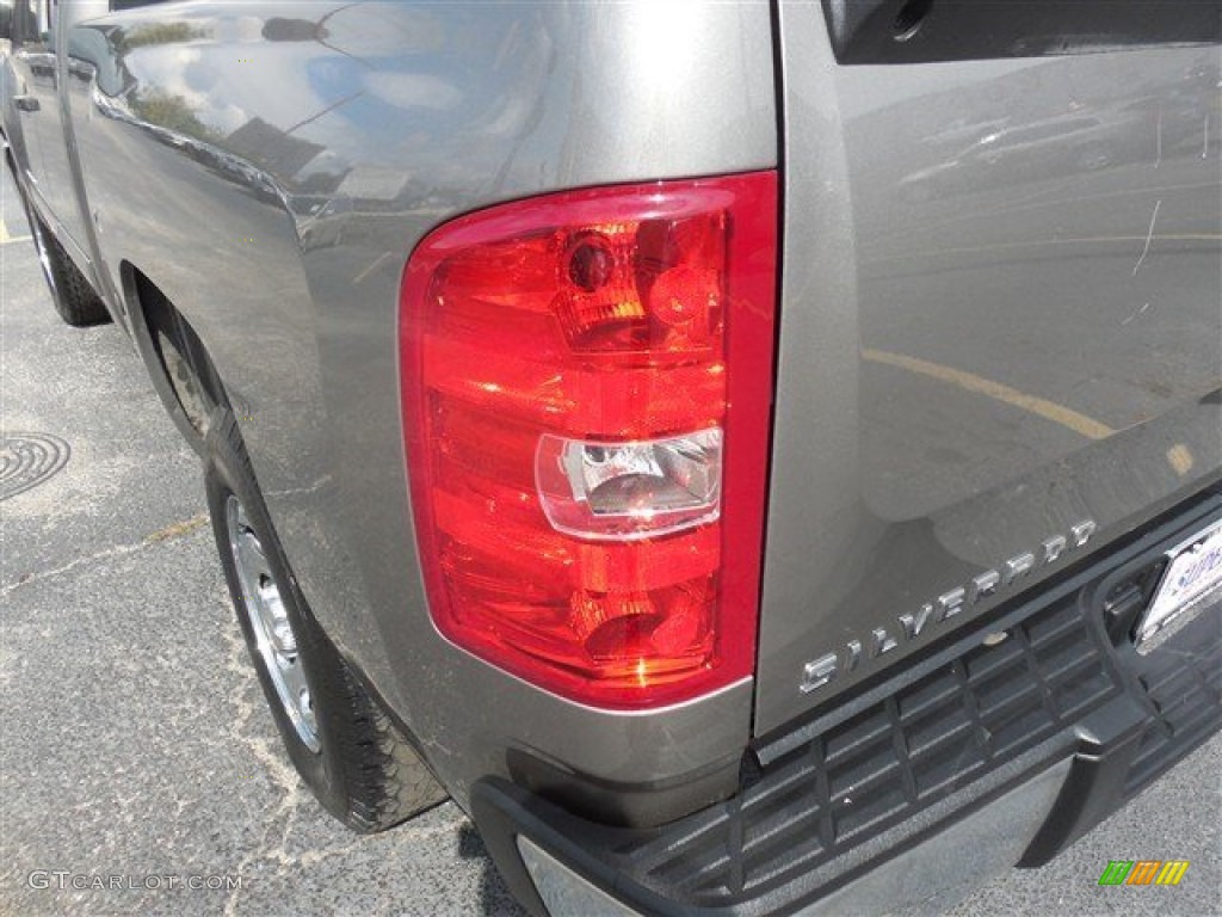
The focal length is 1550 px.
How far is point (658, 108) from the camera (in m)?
1.350
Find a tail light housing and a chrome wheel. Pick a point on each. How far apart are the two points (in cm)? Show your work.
Tail light housing: pixel (594, 431), depth: about 144.2 cm
Chrome wheel: pixel (269, 623), depth: about 240.2 cm
Gap across the image: about 58.6 cm
Depth gap = 240.2 - 144.2 = 96.0 cm
Straight-line distance = sqrt(gap across the image^2 + depth gap^2) = sqrt(58.6^2 + 96.0^2) = 112.5 cm
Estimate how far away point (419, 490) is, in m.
1.543
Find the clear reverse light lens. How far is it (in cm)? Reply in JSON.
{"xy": [628, 486], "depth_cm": 146.5}
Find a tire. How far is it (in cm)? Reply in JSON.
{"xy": [307, 662], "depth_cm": 197.5}
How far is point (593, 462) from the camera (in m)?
1.459
